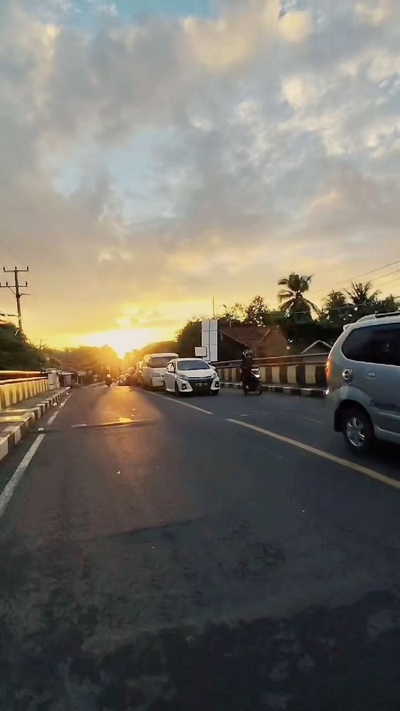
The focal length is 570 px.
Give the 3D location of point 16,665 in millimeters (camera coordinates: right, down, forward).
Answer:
(-951, 1603, 2932)

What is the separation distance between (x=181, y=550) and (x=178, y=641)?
4.42 ft

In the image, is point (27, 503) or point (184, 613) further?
point (27, 503)

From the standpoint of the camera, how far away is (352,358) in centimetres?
769

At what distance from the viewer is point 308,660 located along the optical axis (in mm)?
2852

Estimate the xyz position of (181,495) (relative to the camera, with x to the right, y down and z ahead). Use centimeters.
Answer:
(-20, 149, 606)

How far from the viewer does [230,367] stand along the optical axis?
112 ft

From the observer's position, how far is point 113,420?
553 inches

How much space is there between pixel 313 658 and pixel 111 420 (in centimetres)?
1173

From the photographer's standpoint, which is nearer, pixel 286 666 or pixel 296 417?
pixel 286 666

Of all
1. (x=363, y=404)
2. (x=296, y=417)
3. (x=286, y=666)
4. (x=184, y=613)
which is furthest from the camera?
(x=296, y=417)

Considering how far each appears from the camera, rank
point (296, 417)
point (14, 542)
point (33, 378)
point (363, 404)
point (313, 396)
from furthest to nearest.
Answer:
point (33, 378) > point (313, 396) > point (296, 417) > point (363, 404) > point (14, 542)

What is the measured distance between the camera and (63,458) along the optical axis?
8828mm

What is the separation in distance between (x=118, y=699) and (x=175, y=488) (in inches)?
148

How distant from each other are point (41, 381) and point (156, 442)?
25454mm

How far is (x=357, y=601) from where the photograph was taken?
3.44m

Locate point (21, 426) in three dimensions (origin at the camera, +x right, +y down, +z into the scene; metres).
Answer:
(-3.87, 1.55, 12.29)

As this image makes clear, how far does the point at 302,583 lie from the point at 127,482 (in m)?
3.43

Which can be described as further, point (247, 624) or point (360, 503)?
point (360, 503)

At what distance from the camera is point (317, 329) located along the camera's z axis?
49.2 meters

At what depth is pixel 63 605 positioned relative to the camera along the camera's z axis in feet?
11.8

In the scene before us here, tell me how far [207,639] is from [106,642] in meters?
0.55

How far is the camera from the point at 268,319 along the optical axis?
68.3m
